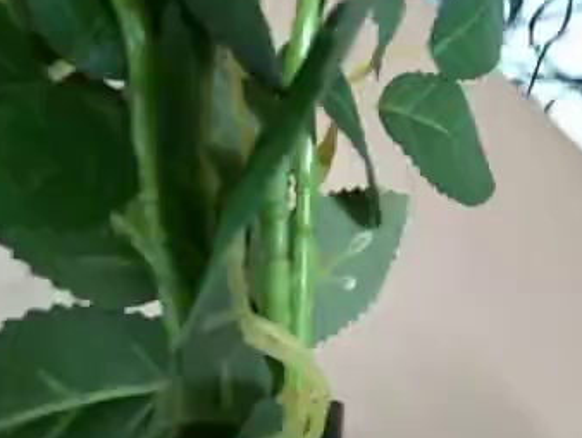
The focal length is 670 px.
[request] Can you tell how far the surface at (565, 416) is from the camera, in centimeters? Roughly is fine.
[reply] Depth: 49 cm.
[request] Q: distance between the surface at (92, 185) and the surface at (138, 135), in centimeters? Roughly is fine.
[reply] Best guess: 1 cm.
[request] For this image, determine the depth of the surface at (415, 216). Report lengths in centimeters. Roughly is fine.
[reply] 56 cm from the camera.
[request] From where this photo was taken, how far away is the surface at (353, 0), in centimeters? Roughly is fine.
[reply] 10 cm or so.
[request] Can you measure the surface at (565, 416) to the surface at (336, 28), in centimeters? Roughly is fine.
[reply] Best guess: 48 cm.
